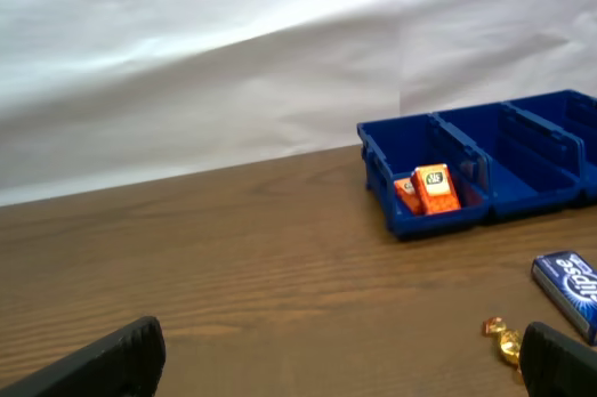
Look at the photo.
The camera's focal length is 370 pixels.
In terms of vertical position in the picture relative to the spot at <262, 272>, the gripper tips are further down.
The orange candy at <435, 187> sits 12.6 inches from the gripper's fingertips.
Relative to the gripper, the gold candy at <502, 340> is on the right.
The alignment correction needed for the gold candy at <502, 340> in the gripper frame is 4.5 inches to the right and 5.2 inches down.
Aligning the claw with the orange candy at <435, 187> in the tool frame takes 3.4 inches to the right and 3.3 inches down.
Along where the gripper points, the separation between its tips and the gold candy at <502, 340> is 5.2 inches.
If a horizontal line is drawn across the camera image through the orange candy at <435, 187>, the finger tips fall below it.
